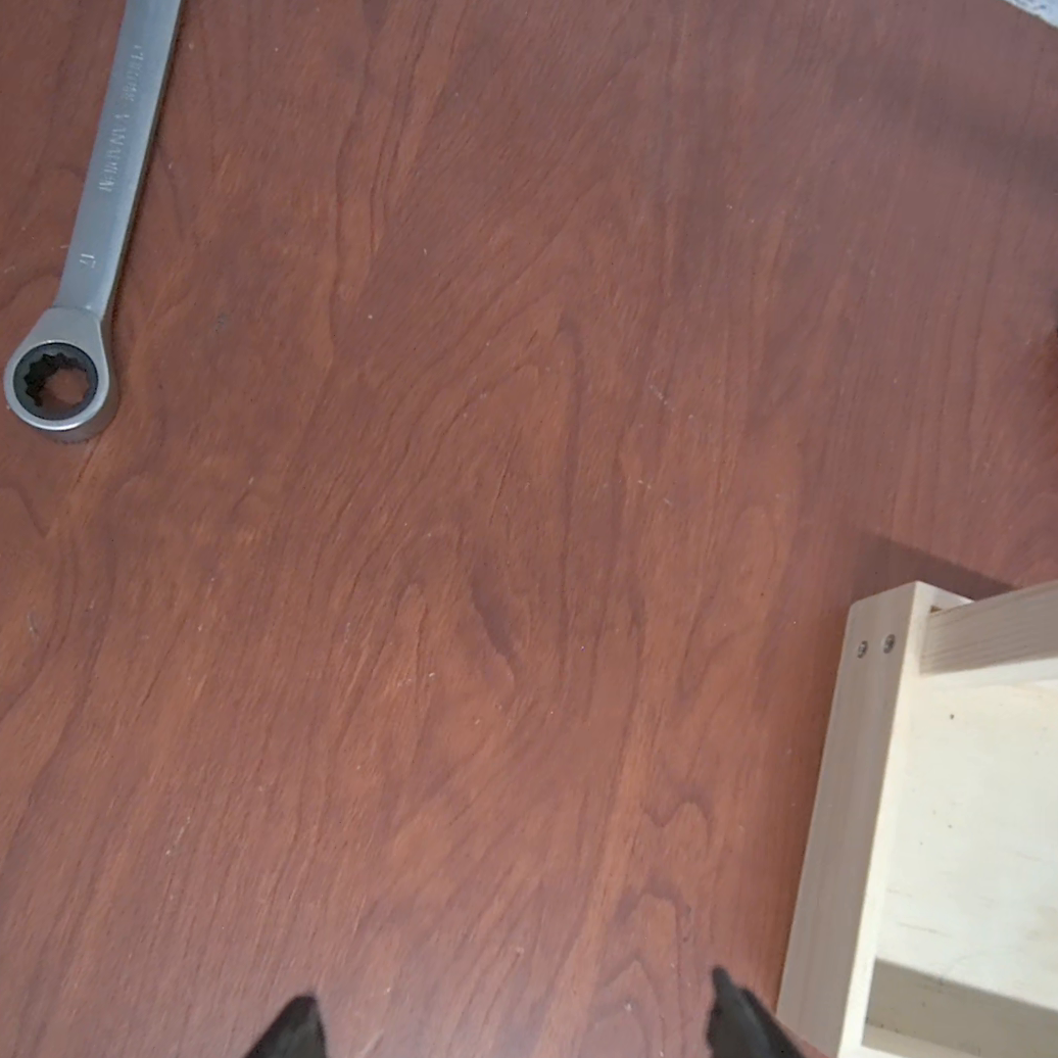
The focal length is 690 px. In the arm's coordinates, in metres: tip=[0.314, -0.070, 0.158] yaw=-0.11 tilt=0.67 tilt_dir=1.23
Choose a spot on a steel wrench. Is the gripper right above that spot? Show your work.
Steel wrench: pixel (55, 375)
Going straight down, the gripper lands at: (453, 864)
Gap right in the image: about -0.142 m
Gap up in the image: about 0.160 m
Image right, in the arm's axes = (cos(yaw), sin(yaw)) = (cos(-0.11), sin(-0.11)) = (0.994, -0.110)
Image up, in the arm's axes = (-sin(yaw), cos(yaw)) = (0.110, 0.994)
Move = gap right * image right + gap up * image up = -0.142 * (0.994, -0.110) + 0.160 * (0.110, 0.994) = (-0.124, 0.175) m
New position = tip + move = (0.314, -0.070) + (-0.124, 0.175) = (0.190, 0.105) m
Distance to move = sqrt((-0.124)^2 + 0.175^2) = 0.214 m
Lined up (within 0.02 m)? 0.214 >= 0.02, so no
